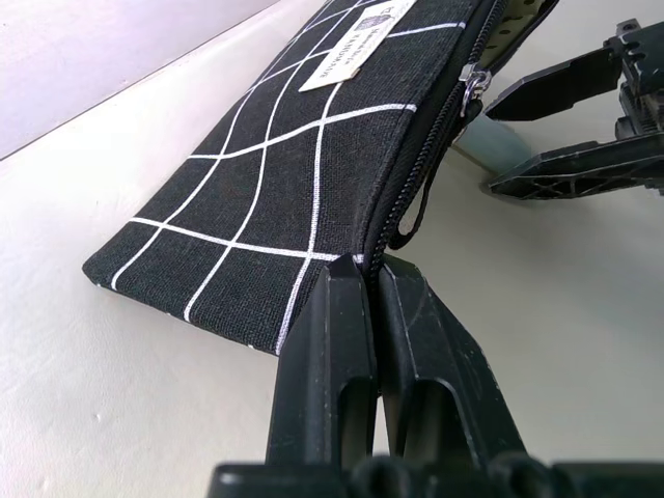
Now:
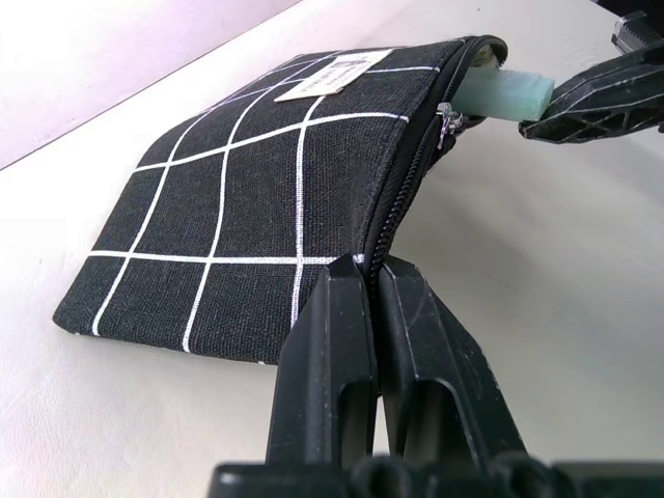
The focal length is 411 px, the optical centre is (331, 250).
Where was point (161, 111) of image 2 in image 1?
[202, 73]
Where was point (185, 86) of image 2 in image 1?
[224, 50]
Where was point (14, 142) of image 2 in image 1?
[73, 100]
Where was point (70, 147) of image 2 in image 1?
[121, 105]
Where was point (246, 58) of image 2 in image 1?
[282, 24]
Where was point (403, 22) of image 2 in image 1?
out of view
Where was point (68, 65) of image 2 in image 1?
[119, 31]
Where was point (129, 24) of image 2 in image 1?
out of view
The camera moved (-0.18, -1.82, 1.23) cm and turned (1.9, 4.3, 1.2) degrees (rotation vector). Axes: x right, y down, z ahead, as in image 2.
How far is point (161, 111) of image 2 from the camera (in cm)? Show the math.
Same point in image 1: (202, 73)
Lens distortion: small
With the camera's turn undone = (202, 73) rotated by (-1.9, -4.3, -1.2) degrees = (166, 87)
Disparity in y = 87 − 111 = -24 px
Pixels from centre = 87 − 250 = -163 px
Depth = (focal length × move down − pixels from centre × move ahead) ÷ disparity = (411 × (-1.82) − (-163) × 1.23) ÷ (-24) = (-748.02 − (-200.49)) ÷ (-24) = -547.53 ÷ (-24) = 22.8 cm
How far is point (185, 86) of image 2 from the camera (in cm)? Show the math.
Same point in image 1: (224, 50)
Lens distortion: small
With the camera's turn undone = (224, 50) rotated by (-1.9, -4.3, -1.2) degrees = (188, 65)
Disparity in y = 65 − 86 = -21 px
Pixels from centre = 65 − 250 = -185 px
Depth = (focal length × move down − pixels from centre × move ahead) ÷ disparity = (411 × (-1.82) − (-185) × 1.23) ÷ (-21) = (-748.02 − (-227.55)) ÷ (-21) = -520.47 ÷ (-21) = 24.8 cm
